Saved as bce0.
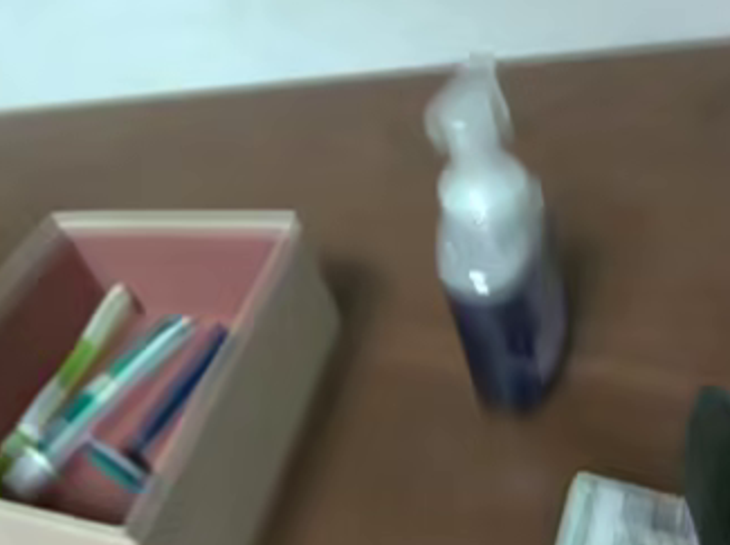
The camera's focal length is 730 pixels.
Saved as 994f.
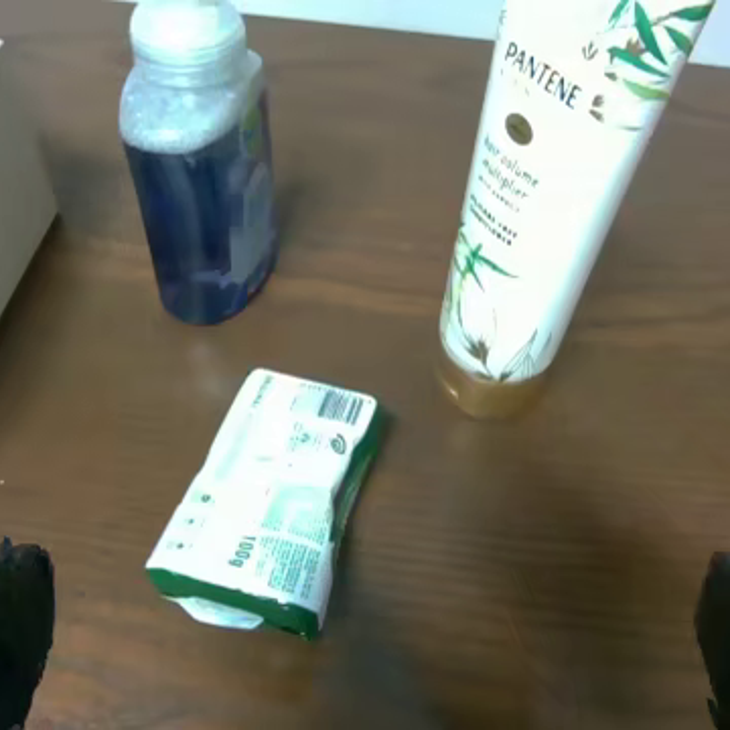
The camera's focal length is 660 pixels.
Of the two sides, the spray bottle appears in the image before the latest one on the right.
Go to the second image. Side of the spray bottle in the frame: left.
